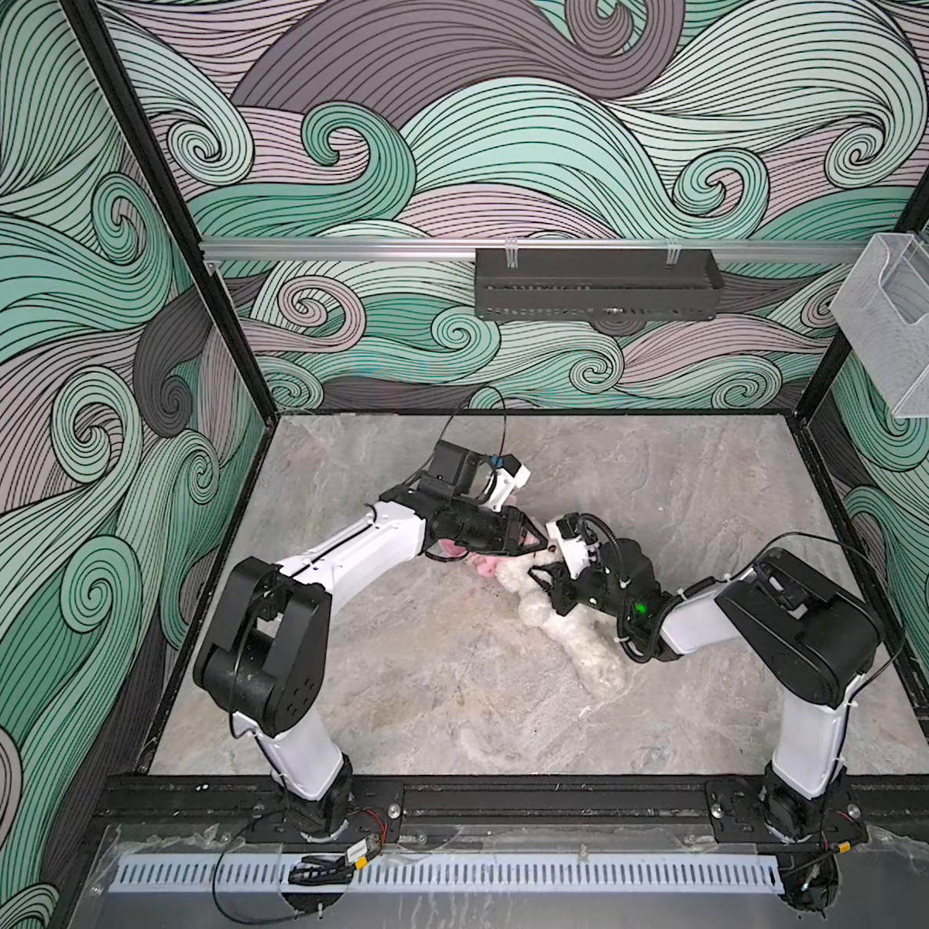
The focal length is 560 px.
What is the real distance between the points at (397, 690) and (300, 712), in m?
0.38
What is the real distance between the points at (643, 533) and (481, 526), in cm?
39.2
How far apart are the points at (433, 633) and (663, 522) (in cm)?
46.7
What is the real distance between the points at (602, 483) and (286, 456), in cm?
64.9
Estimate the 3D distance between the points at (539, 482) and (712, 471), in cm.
35.0
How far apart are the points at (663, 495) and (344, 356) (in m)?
0.70
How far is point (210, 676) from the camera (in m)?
0.48
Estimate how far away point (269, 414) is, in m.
1.25
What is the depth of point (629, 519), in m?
1.06
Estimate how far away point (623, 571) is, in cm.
72.2
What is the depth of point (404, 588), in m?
0.96
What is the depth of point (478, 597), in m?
0.96
